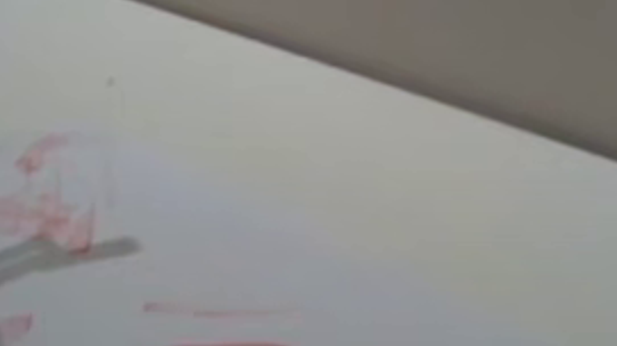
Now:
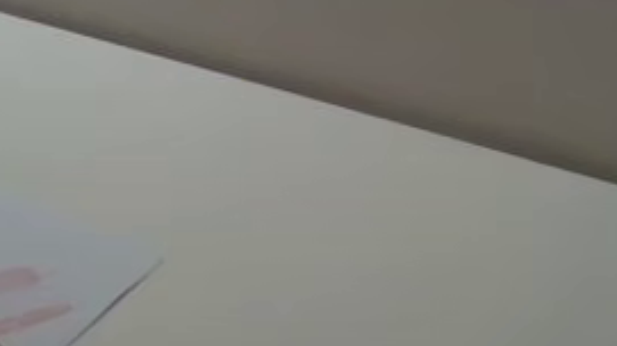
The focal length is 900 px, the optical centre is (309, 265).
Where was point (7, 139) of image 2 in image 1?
[448, 237]
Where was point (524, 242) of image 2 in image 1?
out of view
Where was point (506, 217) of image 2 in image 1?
out of view
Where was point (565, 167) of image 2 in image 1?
out of view
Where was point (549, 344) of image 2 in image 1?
out of view
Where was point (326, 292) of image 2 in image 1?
out of view
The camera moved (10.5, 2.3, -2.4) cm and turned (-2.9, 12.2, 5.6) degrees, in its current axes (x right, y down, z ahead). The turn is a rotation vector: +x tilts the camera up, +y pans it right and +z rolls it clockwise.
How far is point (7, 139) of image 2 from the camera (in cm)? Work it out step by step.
Match in image 1: (448, 237)
Lens distortion: small
Without the rotation = (448, 237) rotated by (2.9, -12.2, -5.6) degrees = (250, 188)
Shift in x = 250 − 7 = 243 px
Pixels from centre = 250 − 309 = -59 px
Depth = (focal length × move right − pixels from centre × move ahead) ÷ shift = (900 × 10.5 − (-59) × (-2.4)) ÷ 243 = (9450 − 141.6) ÷ 243 = 9308.4 ÷ 243 = 38.3 cm
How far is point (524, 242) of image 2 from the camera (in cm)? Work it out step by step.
Match in image 1: out of view, so can't triangulate
Depth ≈ 34.8 cm
